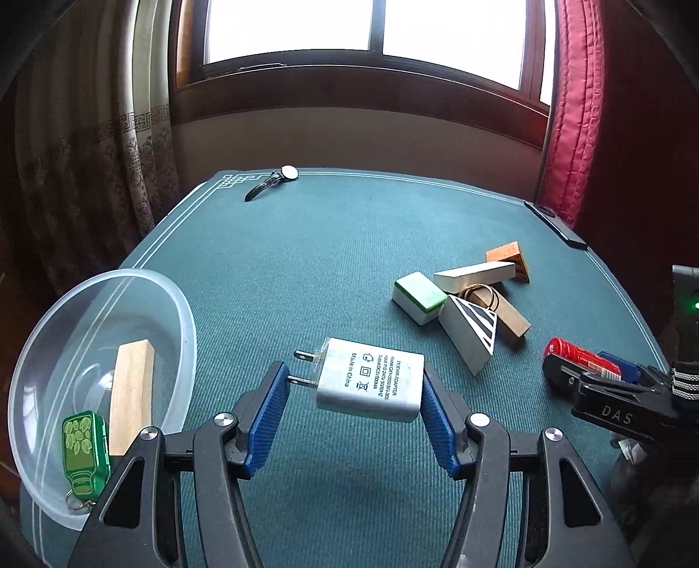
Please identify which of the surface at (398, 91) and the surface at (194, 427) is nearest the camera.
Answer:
the surface at (194, 427)
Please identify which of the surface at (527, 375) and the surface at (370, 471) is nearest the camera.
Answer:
the surface at (370, 471)
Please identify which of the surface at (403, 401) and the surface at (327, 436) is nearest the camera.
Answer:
the surface at (403, 401)
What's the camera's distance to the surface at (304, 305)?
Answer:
~21.8 cm
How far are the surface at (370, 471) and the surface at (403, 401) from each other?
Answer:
~6.6 cm
